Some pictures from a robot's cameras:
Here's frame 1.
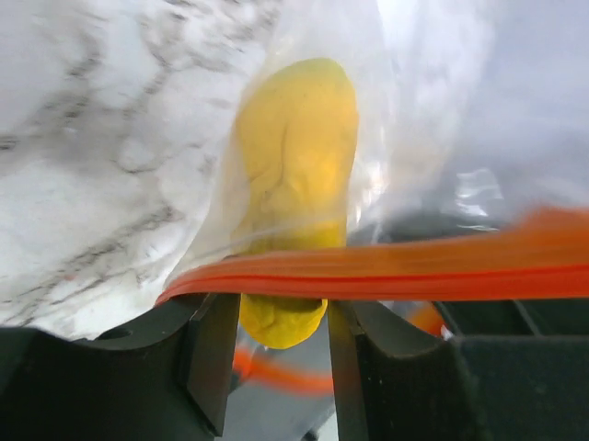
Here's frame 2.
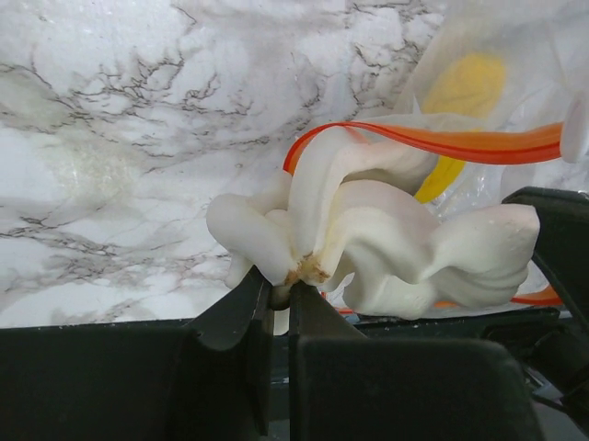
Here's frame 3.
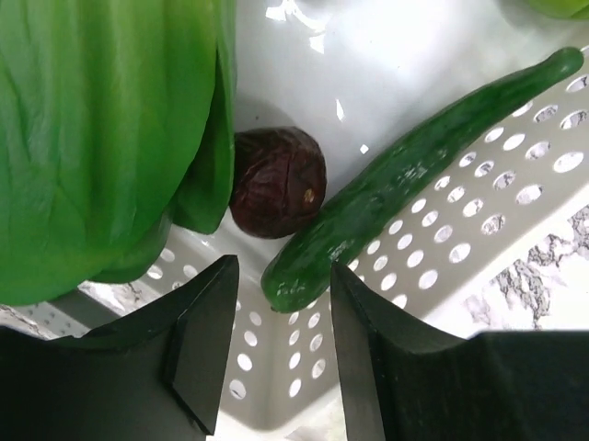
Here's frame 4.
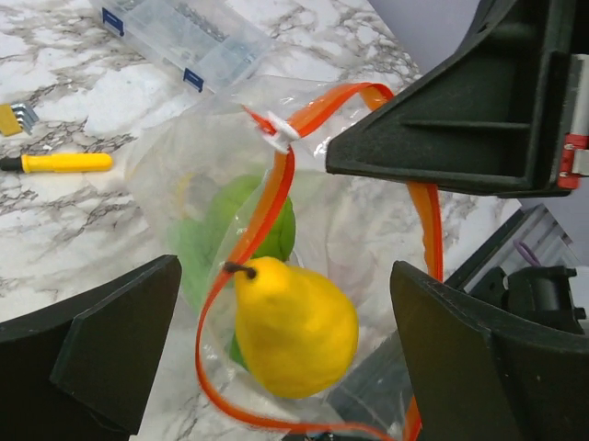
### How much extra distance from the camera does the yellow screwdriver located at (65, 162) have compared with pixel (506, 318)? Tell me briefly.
Around 288 millimetres, I think.

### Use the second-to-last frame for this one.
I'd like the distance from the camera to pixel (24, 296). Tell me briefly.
Depth: 121 millimetres.

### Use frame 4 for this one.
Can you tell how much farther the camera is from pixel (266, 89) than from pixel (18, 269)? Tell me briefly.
198 millimetres.

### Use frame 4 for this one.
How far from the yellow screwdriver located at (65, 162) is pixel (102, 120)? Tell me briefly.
Straight line: 78 millimetres.

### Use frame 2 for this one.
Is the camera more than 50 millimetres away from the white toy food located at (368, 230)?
yes

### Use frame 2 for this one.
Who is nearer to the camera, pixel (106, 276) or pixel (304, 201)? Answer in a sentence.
Pixel (304, 201) is closer.

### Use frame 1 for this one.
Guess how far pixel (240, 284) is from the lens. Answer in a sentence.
Its depth is about 110 millimetres.

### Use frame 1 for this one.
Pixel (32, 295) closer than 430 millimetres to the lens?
yes

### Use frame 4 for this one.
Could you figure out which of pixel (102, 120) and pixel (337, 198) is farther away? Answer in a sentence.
It's pixel (337, 198).

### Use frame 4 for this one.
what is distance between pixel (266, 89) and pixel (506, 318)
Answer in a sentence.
It comes to 512 millimetres.

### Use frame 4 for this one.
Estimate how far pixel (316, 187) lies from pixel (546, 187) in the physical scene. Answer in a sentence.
It comes to 381 millimetres.

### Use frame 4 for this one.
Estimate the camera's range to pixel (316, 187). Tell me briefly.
Approximately 506 millimetres.

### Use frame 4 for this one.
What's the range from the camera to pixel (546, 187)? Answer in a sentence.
It's about 133 millimetres away.

